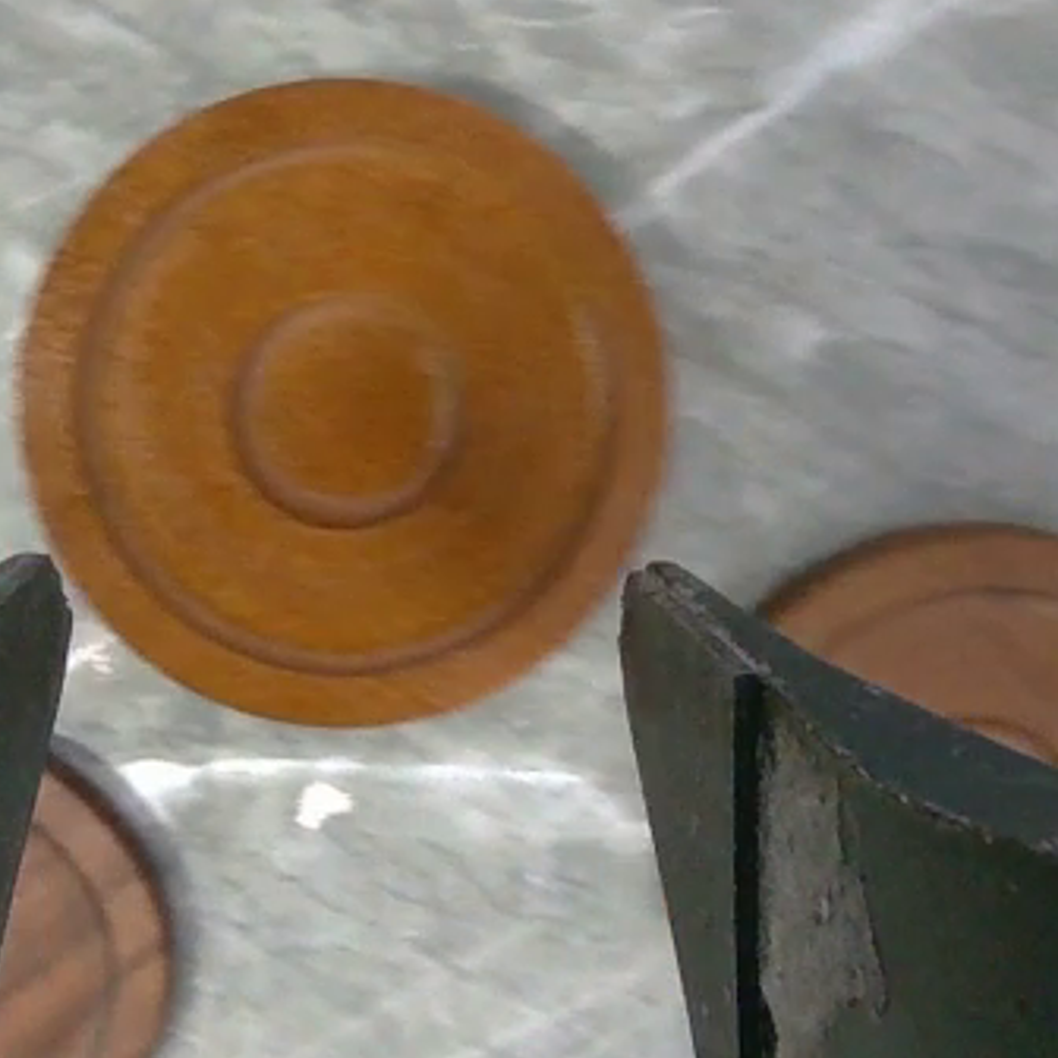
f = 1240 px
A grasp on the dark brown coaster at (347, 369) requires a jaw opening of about 11 cm.
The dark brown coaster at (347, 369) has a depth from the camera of 21 cm.
